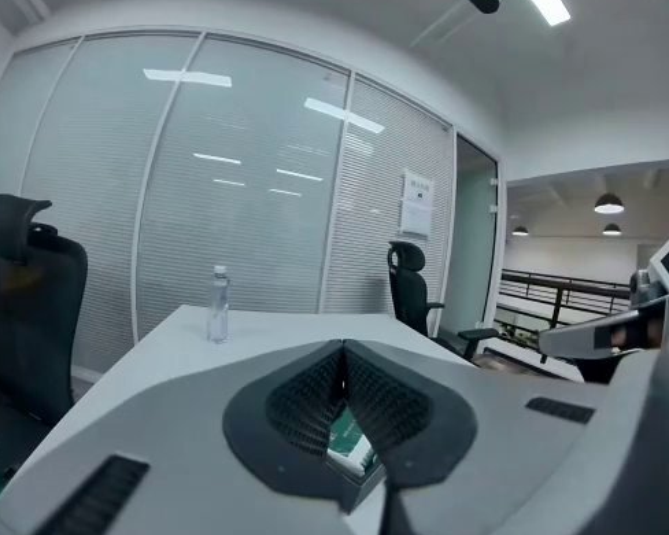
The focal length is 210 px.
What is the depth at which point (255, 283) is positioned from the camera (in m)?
1.138

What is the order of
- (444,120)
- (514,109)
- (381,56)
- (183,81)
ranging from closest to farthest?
(183,81) → (381,56) → (444,120) → (514,109)

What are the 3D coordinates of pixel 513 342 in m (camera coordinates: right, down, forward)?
(2.321, 1.050, 2.165)

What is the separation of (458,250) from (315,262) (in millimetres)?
1622

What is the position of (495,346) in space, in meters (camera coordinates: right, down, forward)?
(1.996, 1.044, 2.157)

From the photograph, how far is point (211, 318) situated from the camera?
0.560m

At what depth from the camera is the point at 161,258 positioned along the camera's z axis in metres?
0.937

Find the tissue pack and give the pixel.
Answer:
[350, 438]

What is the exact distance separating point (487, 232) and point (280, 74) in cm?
249.6

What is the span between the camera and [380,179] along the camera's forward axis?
1.331 meters

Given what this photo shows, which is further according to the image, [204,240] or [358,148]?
[358,148]

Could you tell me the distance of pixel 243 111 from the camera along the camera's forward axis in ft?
3.147

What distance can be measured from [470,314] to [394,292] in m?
1.426

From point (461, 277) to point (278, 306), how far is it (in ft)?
6.192

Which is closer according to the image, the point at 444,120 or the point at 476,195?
the point at 444,120

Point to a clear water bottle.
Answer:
(218, 303)

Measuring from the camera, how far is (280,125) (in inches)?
41.27

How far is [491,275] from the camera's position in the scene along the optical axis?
202.3 cm

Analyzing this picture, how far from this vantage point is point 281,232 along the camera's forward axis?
115.0 centimetres
